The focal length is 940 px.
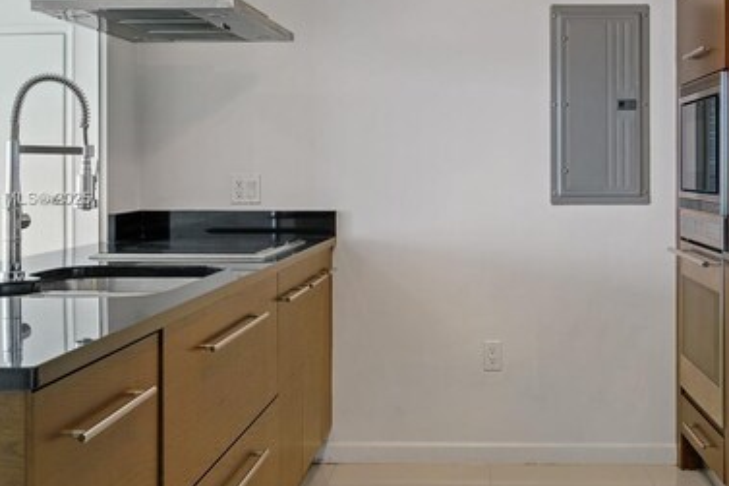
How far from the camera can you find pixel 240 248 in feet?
10.6

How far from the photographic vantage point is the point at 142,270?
2717 mm

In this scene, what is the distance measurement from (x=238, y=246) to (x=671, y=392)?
1.74 m

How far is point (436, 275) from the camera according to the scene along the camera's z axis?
366 cm

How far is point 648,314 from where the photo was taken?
3568mm

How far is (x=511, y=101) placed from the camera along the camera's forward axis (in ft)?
11.7

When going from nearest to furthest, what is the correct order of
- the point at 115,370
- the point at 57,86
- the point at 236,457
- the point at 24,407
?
the point at 24,407, the point at 115,370, the point at 236,457, the point at 57,86

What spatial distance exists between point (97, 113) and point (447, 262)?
140 centimetres

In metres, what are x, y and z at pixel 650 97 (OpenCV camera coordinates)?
(1.10, -0.56, 3.50)

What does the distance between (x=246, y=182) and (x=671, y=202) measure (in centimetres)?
165

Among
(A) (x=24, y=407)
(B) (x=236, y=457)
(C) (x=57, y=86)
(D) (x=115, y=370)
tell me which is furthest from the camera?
(C) (x=57, y=86)

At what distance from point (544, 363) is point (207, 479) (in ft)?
6.00

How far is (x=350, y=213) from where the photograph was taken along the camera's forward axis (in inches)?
145

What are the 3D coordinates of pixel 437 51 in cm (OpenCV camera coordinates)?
(28, -74, 360)

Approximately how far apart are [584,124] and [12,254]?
2127mm

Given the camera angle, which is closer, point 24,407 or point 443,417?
point 24,407

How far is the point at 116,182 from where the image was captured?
11.6 feet

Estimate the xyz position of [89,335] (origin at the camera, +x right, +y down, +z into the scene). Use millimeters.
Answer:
(-414, 140, 1484)

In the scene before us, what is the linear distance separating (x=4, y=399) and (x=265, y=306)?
1401 mm

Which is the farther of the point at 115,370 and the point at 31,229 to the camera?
the point at 31,229

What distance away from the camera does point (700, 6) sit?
3130 millimetres

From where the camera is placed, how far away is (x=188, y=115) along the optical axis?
3.72 metres

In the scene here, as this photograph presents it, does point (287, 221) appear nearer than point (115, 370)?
No
